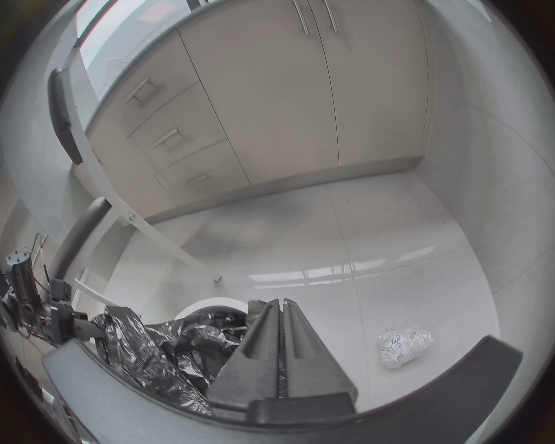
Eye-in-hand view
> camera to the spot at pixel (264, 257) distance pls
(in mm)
Approximately 517 mm
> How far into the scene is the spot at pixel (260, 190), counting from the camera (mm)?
Approximately 739 mm
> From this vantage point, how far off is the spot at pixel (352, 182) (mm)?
Approximately 636 mm
